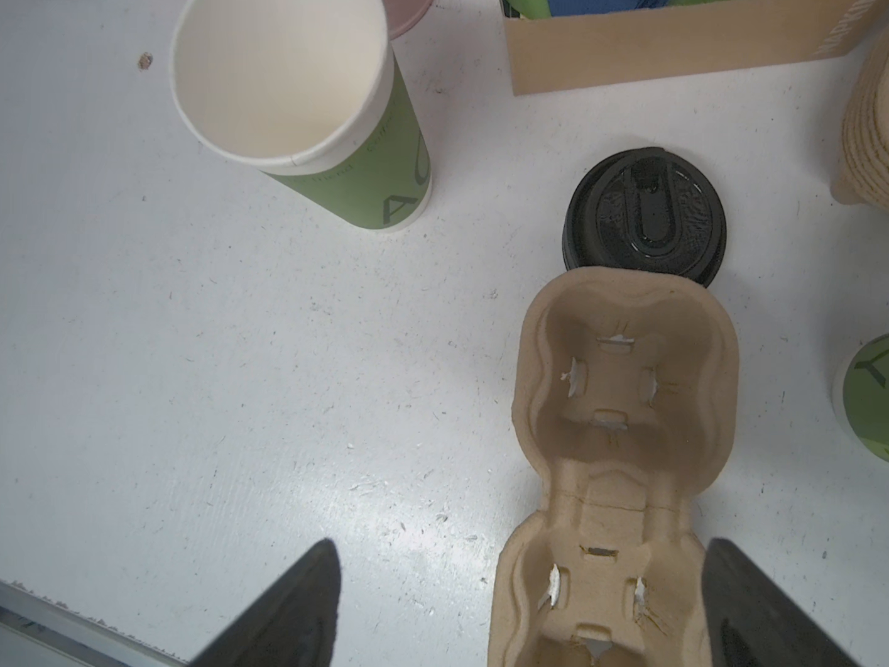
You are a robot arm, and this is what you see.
1. Say whether the tan cup carrier near (624,402) appears up or down from the loose black lid near (644,218) in the image.
down
2. Judging by the picture, is the gripper right of the loose black lid near (644,218) or left of it?
left
3. If we want the gripper farther from the tan cup carrier near (624,402), do we nudge it right or left?
left
4. Along the gripper's pointing axis, does a displacement of 8 inches bring the fingertips beyond the plane level with the tan cup carrier near (624,402)? Write 1 for yes and 0 for no.
1
